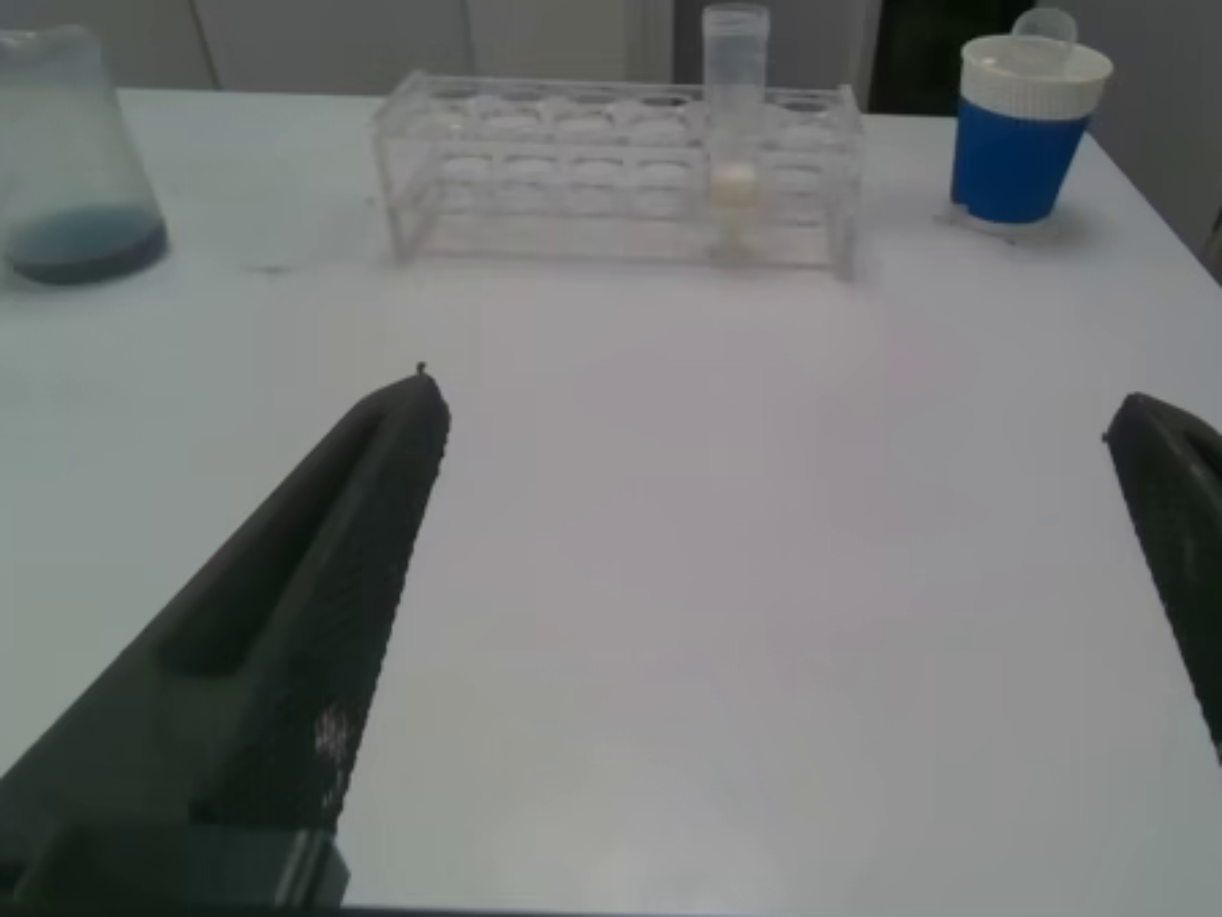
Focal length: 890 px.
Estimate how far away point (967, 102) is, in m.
0.472
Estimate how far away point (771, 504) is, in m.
0.327
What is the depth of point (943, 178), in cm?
55.5
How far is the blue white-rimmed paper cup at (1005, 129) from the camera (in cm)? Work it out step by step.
True span ~ 6.4 cm
Endpoints: (959, 126), (1081, 135)
Apparent span = sqrt((1081 - 959)**2 + (135 - 126)**2) = 122 px
Distance from the camera = focal length * true span / apparent span = 890 * 6.4 / 122 = 46.7 cm
